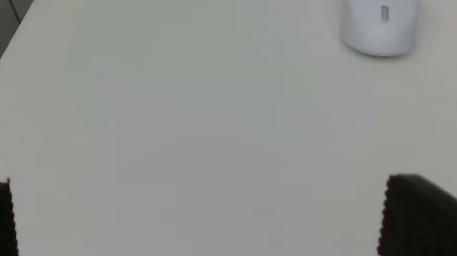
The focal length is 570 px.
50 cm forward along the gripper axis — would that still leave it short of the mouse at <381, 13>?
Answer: No
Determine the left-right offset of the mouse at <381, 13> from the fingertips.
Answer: Best guess: 15.3 cm to the right.
